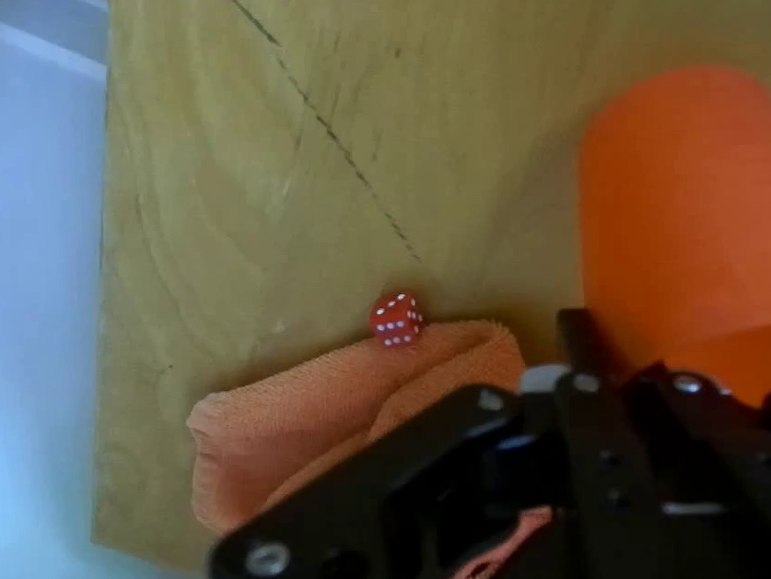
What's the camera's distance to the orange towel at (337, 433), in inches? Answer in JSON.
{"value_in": 11.5}

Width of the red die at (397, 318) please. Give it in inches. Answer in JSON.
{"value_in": 0.8}

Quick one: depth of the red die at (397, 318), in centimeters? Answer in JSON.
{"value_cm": 25.1}

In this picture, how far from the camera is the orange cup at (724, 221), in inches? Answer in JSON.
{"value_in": 5.9}

